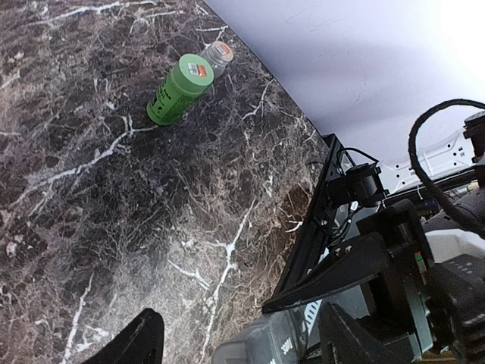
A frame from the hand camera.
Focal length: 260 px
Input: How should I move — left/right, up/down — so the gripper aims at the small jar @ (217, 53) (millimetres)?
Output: 30 mm left / 118 mm up
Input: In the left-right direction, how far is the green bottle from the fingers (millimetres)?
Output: 56 mm left
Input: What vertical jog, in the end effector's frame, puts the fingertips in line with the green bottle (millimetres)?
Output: 85 mm up
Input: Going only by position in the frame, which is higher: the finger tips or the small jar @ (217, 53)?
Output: the small jar @ (217, 53)
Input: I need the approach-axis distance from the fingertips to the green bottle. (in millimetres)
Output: ~246 mm
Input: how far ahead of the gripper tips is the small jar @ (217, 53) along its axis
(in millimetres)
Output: ~327 mm
